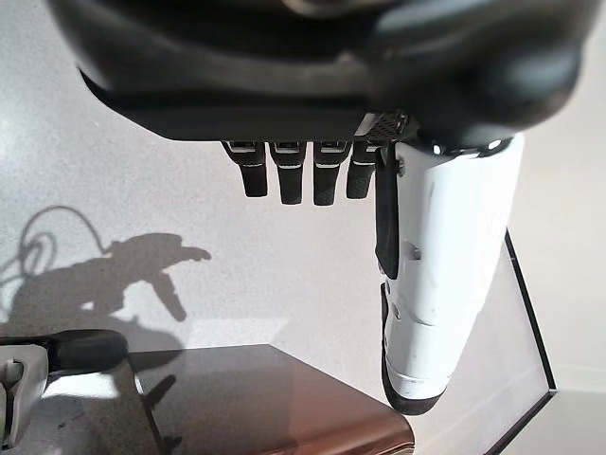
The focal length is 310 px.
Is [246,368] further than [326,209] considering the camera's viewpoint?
No

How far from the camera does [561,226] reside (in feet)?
4.230

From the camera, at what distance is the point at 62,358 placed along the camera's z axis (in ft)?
1.419

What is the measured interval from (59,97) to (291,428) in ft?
2.225

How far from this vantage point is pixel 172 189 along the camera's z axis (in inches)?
25.05

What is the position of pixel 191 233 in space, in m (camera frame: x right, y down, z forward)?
(-0.247, 0.019, 0.635)

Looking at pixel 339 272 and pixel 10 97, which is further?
pixel 339 272

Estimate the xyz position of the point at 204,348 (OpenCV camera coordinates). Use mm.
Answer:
(-203, 237, 589)

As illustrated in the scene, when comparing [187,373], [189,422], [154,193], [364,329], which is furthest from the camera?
[364,329]

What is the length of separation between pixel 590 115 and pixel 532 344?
1000 mm

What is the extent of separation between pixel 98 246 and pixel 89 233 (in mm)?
28

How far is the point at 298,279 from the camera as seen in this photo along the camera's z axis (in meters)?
0.758

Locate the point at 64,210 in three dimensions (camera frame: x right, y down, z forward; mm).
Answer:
(-419, -24, 521)

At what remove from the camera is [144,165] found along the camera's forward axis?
61.6 cm

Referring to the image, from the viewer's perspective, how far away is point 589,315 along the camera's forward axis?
4.128 feet

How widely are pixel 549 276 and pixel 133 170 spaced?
1630mm

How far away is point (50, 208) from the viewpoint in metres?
0.511

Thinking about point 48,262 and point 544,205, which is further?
point 544,205

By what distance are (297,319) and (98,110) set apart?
0.604 meters

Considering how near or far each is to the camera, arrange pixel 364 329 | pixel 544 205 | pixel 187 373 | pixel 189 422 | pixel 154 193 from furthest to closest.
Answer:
pixel 544 205
pixel 364 329
pixel 154 193
pixel 187 373
pixel 189 422

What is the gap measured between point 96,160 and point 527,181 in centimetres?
159.1

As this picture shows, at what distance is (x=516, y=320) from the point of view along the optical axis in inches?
53.89

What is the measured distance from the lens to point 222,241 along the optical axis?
0.670 meters
